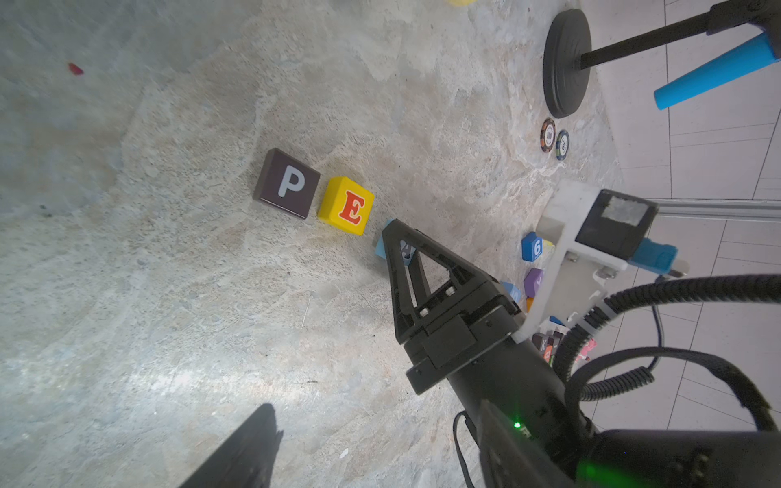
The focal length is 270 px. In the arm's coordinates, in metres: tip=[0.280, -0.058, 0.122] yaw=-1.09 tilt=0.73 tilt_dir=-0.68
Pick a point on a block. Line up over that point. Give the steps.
Block: pixel (345, 209)
Spot straight below the gripper: (273, 312)
Offset right in the image ≈ 0.044 m
Offset up in the image ≈ 0.061 m
Image right, in the arm's axes = (cos(yaw), sin(yaw)) = (cos(-1.09), sin(-1.09)) = (0.462, -0.887)
Image up, in the arm's axes = (-sin(yaw), cos(yaw)) = (0.887, 0.462)
Move = offset right · image right + offset up · image up = 0.044 · (0.462, -0.887) + 0.061 · (0.887, 0.462) = (0.074, -0.011) m
New position = tip + move = (0.280, -0.058) + (0.074, -0.011) = (0.354, -0.069) m
Distance to move = √(0.074² + (-0.011)²) = 0.075 m
Lined up to begin with (within 0.02 m)? 0.075 ≥ 0.02, so no
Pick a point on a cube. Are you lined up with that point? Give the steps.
Cube: pixel (527, 255)
Spot straight below the gripper: (273, 312)
Offset right in the image ≈ 0.343 m
Offset up in the image ≈ -0.008 m, after correcting for the viewing angle (in raw pixels, the point is above the landing spot)
Image right, in the arm's axes = (cos(yaw), sin(yaw)) = (cos(-1.09), sin(-1.09)) = (0.462, -0.887)
Image up, in the arm's axes = (-sin(yaw), cos(yaw)) = (0.887, 0.462)
Move = offset right · image right + offset up · image up = 0.343 · (0.462, -0.887) + (-0.008) · (0.887, 0.462) = (0.151, -0.308) m
New position = tip + move = (0.280, -0.058) + (0.151, -0.308) = (0.431, -0.366) m
Distance to move = √(0.151² + (-0.308)²) = 0.343 m
Lined up (within 0.02 m)? 0.343 ≥ 0.02, so no
